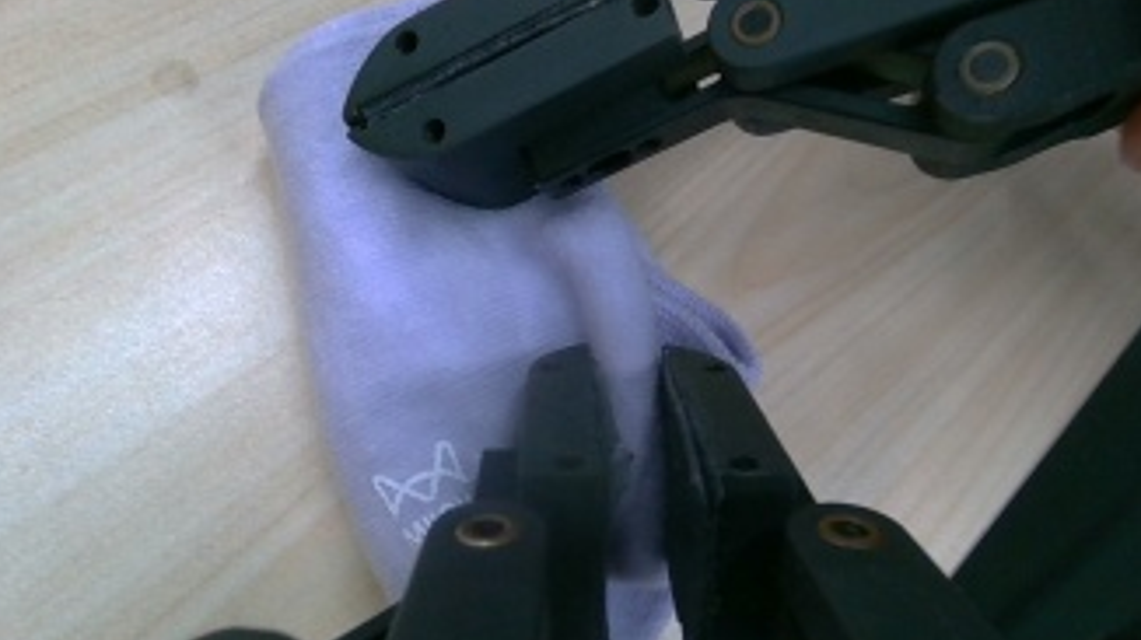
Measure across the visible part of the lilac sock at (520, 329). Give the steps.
Real size ≈ 4.7 cm
Opposite edges: (345, 487), (634, 227)
Size in pixels = √((634 - 345)² + (487 - 227)²) = 389 px
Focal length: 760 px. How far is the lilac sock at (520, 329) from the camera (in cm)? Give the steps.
Distance = focal length × real size / size in pixels = 760 × 4.7 / 389 = 9.2 cm
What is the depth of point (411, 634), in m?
0.054
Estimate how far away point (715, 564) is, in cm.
7.2
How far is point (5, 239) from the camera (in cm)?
10.4
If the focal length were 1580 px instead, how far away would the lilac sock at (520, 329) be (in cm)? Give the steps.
Distance = focal length × real size / size in pixels = 1580 × 4.7 / 389 = 19.1 cm
